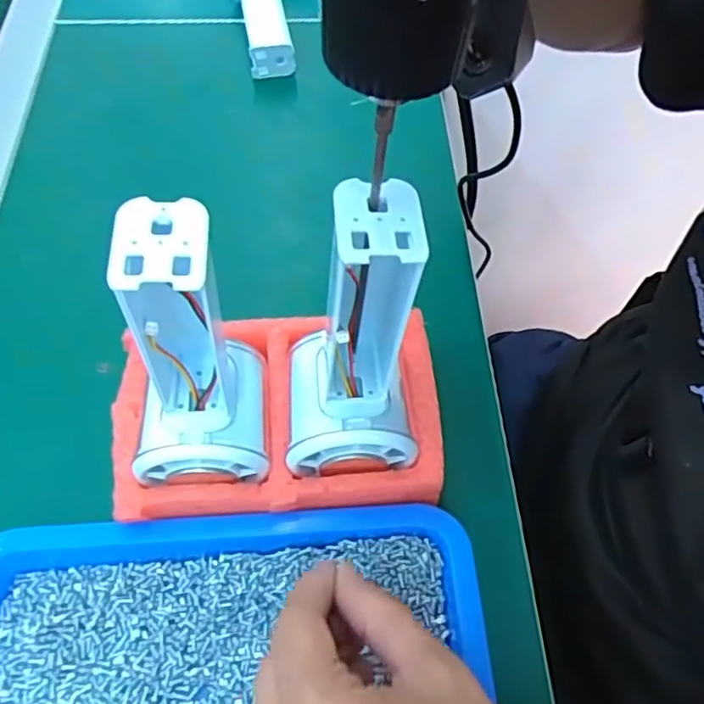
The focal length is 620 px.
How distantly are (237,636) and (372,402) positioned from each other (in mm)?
117

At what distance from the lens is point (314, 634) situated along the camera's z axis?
18.4 cm

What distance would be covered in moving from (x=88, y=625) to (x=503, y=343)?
0.37m

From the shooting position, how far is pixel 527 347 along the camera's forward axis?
50.6 cm

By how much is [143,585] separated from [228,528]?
0.05 m

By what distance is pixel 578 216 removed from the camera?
68.9 centimetres

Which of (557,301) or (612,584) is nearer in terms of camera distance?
(612,584)

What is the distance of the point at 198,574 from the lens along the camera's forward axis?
0.28 meters

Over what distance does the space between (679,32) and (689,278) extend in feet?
0.35

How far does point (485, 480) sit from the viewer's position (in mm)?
289

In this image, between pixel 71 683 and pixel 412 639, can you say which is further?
pixel 71 683

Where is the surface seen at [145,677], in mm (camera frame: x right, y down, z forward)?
(-86, 136, 257)

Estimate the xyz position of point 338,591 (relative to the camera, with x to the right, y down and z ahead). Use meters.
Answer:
(-0.005, 0.083, 0.213)

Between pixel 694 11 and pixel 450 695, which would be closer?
pixel 450 695

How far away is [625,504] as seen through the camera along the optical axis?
337mm

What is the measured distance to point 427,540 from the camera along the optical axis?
274 mm

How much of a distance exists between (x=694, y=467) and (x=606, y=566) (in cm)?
8.7

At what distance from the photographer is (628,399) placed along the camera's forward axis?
0.36 m

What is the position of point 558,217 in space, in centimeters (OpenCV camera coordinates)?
(23.1, -15.1, 69.1)

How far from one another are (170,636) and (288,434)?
0.10m

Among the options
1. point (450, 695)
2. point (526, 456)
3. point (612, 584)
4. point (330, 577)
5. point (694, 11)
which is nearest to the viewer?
point (450, 695)

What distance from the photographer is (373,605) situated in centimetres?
20.7

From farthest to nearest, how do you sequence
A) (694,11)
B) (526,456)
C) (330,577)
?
1. (526,456)
2. (694,11)
3. (330,577)
